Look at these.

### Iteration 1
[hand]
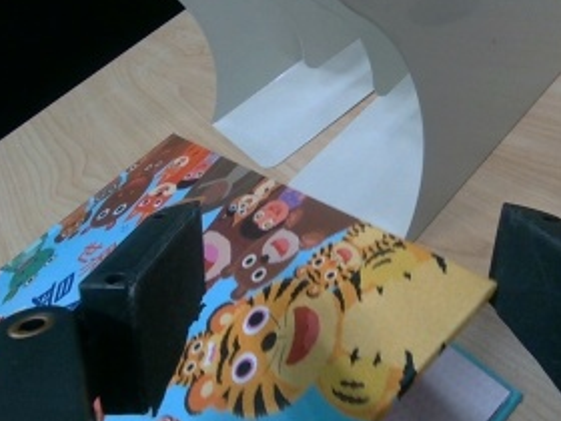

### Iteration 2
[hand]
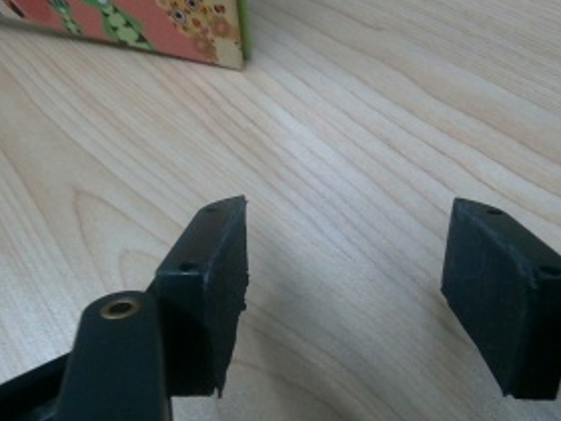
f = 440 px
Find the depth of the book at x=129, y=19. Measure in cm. 17.4
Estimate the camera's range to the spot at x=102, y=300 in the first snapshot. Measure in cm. 6.9
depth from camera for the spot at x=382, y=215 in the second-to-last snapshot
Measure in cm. 20.2
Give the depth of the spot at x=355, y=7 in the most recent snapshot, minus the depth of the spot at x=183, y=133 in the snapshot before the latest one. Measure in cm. -14.5
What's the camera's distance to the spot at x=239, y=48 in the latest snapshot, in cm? 16.4
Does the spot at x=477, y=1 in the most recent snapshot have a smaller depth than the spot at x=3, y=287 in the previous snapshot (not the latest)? Yes.
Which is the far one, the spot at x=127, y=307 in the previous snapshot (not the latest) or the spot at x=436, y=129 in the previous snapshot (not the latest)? spot at x=436, y=129 in the previous snapshot (not the latest)
